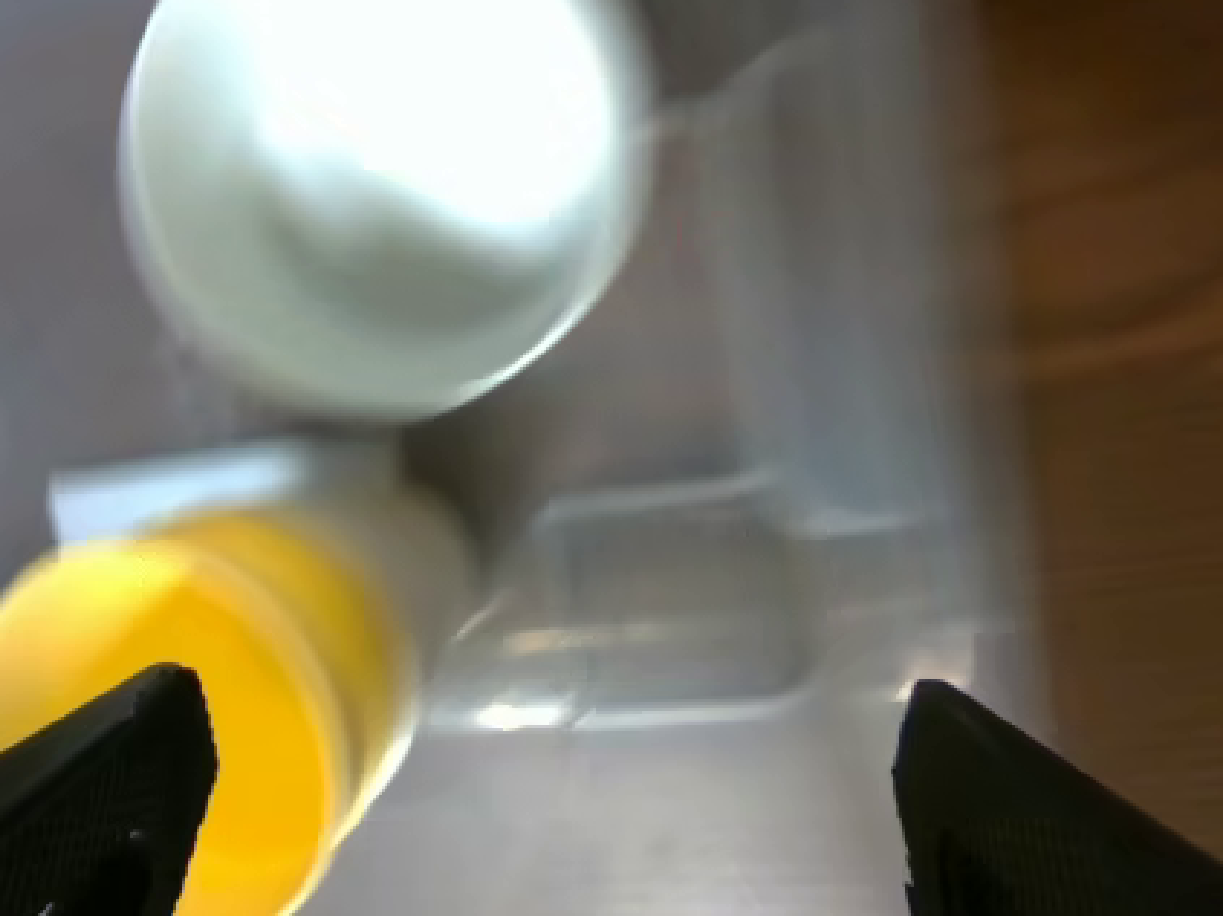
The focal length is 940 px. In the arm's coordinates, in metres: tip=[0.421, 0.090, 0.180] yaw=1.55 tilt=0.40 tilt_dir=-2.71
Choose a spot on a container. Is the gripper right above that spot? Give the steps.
Container: at (727, 484)
Spot straight below the gripper: (659, 483)
Offset right in the image ≈ 0.020 m
Offset up in the image ≈ 0.000 m
Image right, in the arm's axes = (cos(yaw), sin(yaw)) = (cos(1.55), sin(1.55)) = (0.021, 1.000)
Image up, in the arm's axes = (-sin(yaw), cos(yaw)) = (-1.000, 0.021)
Move = offset right * image right + offset up * image up = 0.020 * (0.021, 1.000) + 0.000 * (-1.000, 0.021) = (0.000, 0.020) m
New position = tip + move = (0.421, 0.090) + (0.000, 0.020) = (0.421, 0.110) m
Distance to move = sqrt(0.000^2 + 0.020^2) = 0.02000 m
Lined up (within 0.02 m)? 0.02000 >= 0.02, so no
